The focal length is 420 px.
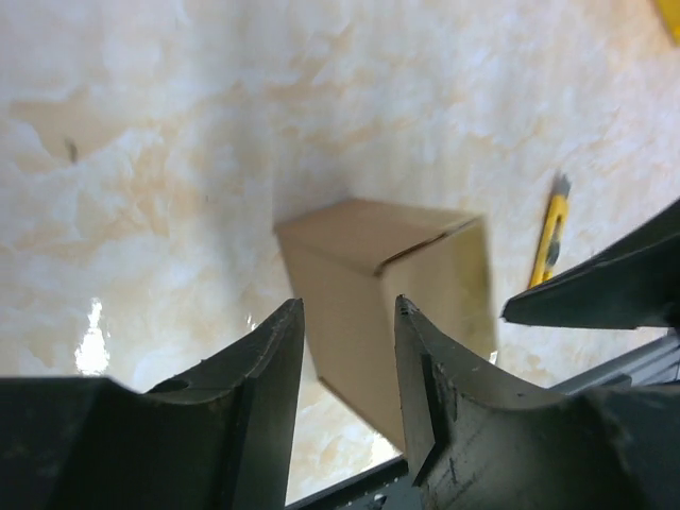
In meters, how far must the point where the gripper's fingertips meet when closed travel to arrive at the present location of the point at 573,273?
0.101

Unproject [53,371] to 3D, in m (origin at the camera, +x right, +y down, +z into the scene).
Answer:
(-0.137, 0.054, 0.193)

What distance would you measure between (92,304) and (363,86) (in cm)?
19.4

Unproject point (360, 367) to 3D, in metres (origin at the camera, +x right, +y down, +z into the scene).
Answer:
(0.007, 0.055, 0.205)

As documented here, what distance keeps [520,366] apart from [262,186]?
33.1cm

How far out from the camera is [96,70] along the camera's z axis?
180 mm

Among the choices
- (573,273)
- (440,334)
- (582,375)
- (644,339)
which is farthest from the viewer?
(644,339)

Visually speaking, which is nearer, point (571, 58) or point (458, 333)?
point (458, 333)

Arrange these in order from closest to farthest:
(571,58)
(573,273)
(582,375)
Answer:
(573,273), (571,58), (582,375)

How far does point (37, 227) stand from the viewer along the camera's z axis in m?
0.179

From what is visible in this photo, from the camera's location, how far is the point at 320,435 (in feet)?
0.955

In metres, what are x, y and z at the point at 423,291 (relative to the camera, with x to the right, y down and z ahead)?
(0.032, 0.015, 0.173)

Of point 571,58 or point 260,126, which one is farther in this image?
point 571,58

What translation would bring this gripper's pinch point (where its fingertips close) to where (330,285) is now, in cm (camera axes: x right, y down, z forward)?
(-0.8, -0.5, 5.2)

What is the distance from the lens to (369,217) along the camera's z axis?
22.1cm

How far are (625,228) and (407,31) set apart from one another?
39.8cm

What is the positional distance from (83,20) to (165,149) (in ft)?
0.197

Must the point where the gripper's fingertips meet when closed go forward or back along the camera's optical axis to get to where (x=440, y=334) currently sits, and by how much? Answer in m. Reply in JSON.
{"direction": "back", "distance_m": 0.041}

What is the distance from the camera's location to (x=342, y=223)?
223 mm

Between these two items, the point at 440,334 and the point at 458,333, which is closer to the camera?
the point at 440,334

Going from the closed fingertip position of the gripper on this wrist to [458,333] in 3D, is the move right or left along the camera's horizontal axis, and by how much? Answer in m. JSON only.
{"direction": "right", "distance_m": 0.051}

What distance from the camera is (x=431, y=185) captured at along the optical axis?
1.006 feet

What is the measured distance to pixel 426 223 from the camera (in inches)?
7.43

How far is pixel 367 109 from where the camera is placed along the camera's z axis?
263 mm

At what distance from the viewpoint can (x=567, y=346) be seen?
47.4 cm

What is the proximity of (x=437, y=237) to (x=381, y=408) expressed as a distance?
0.089m

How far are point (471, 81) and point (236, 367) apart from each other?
0.296m
